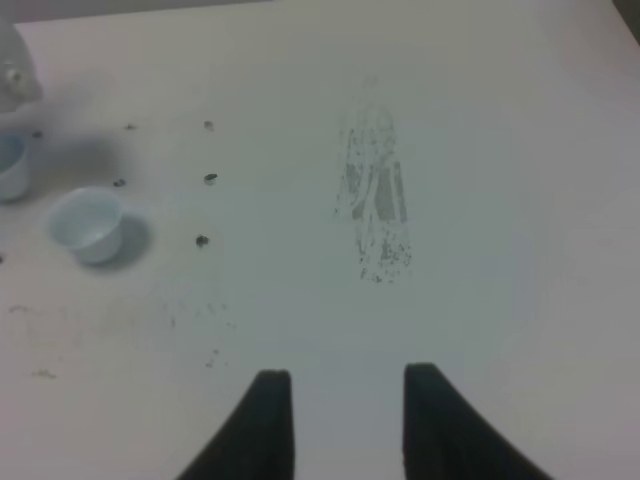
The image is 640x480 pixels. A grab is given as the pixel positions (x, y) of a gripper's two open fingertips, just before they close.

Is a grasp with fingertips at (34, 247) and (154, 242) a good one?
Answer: Yes

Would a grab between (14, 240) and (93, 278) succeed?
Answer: No

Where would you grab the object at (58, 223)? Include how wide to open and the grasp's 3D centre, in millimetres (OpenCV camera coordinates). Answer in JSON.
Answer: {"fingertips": [[42, 267], [133, 202]], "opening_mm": 81, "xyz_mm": [-172, -8, 455]}

